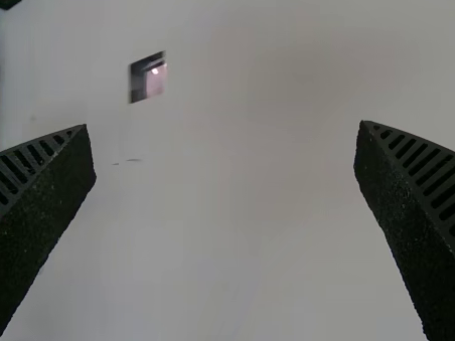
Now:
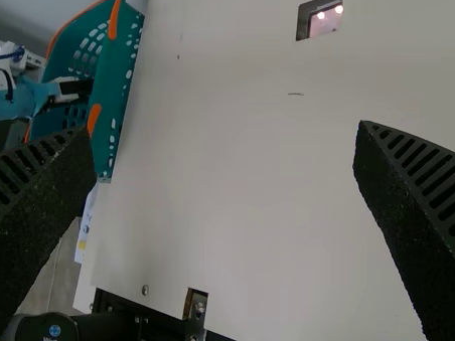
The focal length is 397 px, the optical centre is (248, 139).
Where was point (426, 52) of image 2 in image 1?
[234, 118]
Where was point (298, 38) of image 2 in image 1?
[132, 100]
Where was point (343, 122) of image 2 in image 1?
[175, 189]
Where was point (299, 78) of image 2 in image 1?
[135, 144]
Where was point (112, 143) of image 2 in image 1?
out of view
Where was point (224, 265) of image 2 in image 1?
[92, 340]
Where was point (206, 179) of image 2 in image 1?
[68, 251]
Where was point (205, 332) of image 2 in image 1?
out of view
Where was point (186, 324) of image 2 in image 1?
out of view
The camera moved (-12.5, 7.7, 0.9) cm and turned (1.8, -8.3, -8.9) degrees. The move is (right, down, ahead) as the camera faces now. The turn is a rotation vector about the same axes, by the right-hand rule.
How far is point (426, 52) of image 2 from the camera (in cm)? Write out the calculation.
Match in image 1: (234, 118)
Lens distortion: small
Without the rotation = (234, 118) rotated by (-1.8, 8.3, 8.9) degrees = (294, 133)
Parallax in x = 294 - 426 = -132 px
Pixels from centre = 294 - 248 = 46 px
Depth = (focal length × move right - pixels from centre × move ahead) / parallax = (397 × (-12.5) - 46 × 0.9) / (-132) = (-4962.5 - 41.4) / (-132) = -5003.9 / (-132) = 37.9 cm
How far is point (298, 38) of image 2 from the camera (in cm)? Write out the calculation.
Match in image 1: (132, 100)
Lens distortion: small
Without the rotation = (132, 100) rotated by (-1.8, 8.3, 8.9) degrees = (198, 101)
Parallax in x = 198 - 298 = -100 px
Pixels from centre = 198 - 248 = -50 px
Depth = (focal length × move right - pixels from centre × move ahead) / parallax = (397 × (-12.5) - (-50) × 0.9) / (-100) = (-4962.5 - (-45)) / (-100) = -4917.5 / (-100) = 49.2 cm
